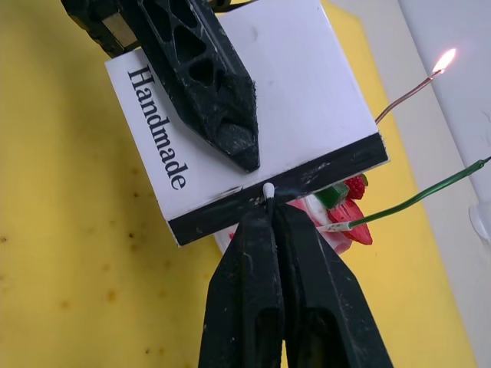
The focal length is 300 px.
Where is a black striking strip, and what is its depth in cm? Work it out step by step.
Pixel: (365, 153)
Edges: (174, 234), (383, 146)
Size in pixels = √((383 − 174)² + (234 − 146)²) = 227 px
True size ≈ 8.7 cm
Distance from the camera = focal length × true size / size in pixels = 300 × 8.7 / 227 = 11.5 cm
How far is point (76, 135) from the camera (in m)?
0.186
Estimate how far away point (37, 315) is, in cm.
14.8
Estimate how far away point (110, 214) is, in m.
0.184
